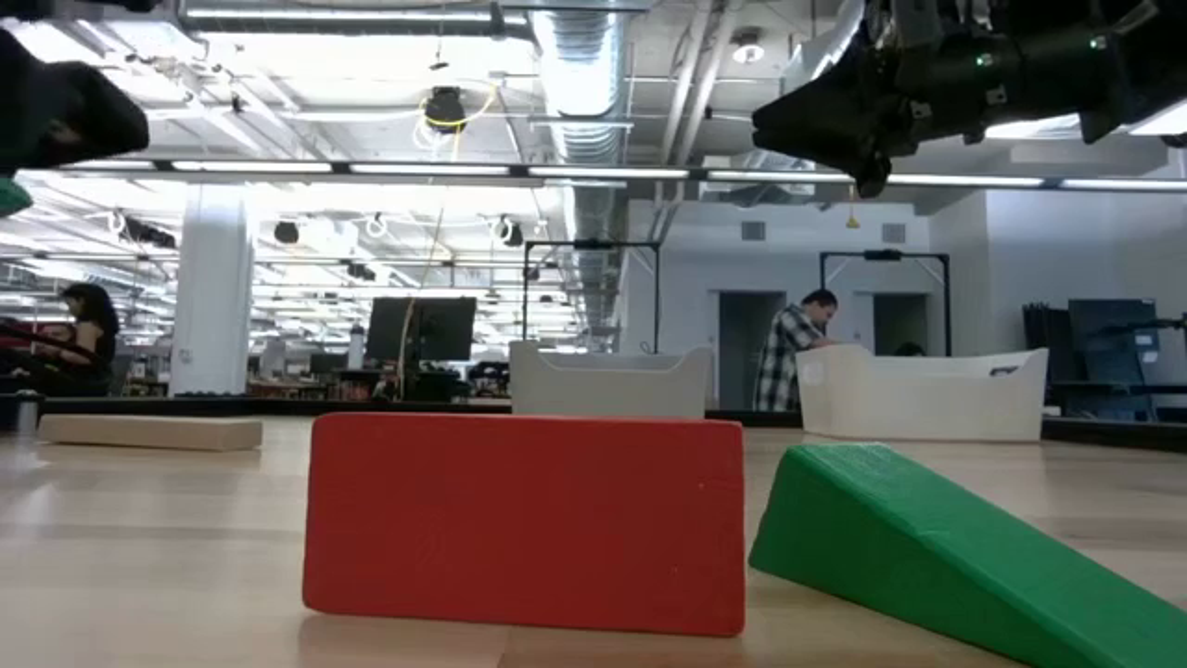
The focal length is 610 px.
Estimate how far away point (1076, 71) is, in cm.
35.3
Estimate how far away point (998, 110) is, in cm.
36.8
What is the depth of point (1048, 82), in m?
0.358
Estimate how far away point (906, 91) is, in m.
0.338
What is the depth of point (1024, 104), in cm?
36.8
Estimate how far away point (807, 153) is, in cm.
42.7
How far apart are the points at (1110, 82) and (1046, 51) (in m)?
0.041
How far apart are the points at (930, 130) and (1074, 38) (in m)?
0.085
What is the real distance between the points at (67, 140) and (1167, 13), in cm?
58.9
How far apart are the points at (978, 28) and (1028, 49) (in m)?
0.032
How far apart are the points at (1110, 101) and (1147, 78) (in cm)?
3.5
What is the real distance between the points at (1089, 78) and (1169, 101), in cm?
6.7
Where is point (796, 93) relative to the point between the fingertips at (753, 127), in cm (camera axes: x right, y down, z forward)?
2.0, -1.1, -3.0
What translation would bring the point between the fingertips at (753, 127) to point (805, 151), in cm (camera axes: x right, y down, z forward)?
3.8, 1.6, 0.3
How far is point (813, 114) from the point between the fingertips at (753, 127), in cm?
4.8
